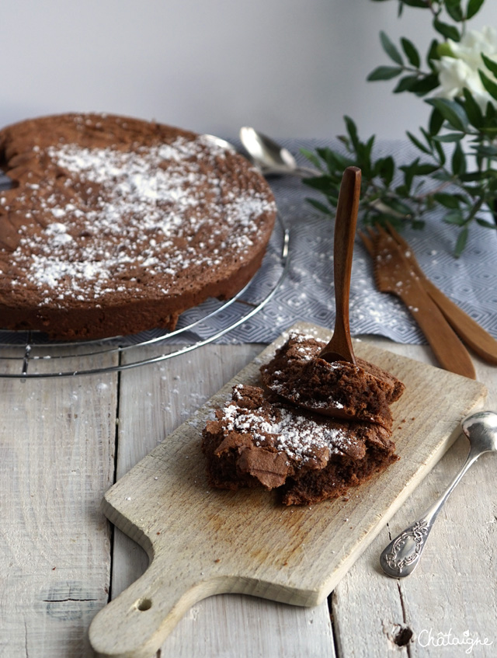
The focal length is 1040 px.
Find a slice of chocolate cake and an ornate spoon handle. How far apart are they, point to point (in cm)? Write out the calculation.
Slice of chocolate cake: at (290, 448), depth ≈ 55.1 cm
Ornate spoon handle: at (418, 532), depth ≈ 54.9 cm
Offset in the image plane ≈ 8.0 cm
Depth offset = 55.1 - 54.9 = 0.2 cm
Total distance = sqrt(offset in the image plane^2 + depth offset^2) = sqrt(8.0^2 + 0.2^2) = 8.0 cm
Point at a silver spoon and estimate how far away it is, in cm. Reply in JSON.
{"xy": [272, 155], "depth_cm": 82.8}
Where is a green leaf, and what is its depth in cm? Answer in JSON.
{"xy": [450, 112], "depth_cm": 69.9}
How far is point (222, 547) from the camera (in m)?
0.532
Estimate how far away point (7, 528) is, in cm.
54.9
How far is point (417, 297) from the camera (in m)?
0.703
